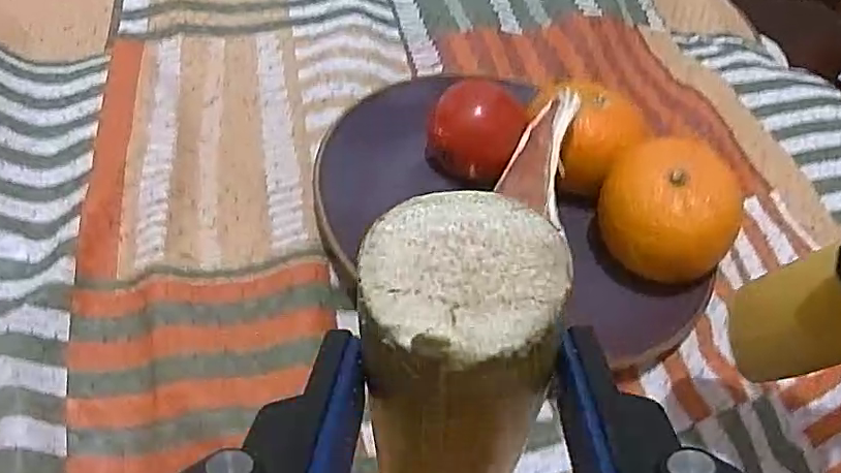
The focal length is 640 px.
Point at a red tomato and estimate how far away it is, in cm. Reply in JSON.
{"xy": [475, 127], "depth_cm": 29.5}
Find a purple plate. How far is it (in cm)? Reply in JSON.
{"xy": [372, 164], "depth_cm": 29.7}
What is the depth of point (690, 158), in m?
0.271
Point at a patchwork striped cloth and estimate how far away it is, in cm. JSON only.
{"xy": [57, 266], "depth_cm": 23.1}
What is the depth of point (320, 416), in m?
0.089
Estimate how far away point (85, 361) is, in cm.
21.2
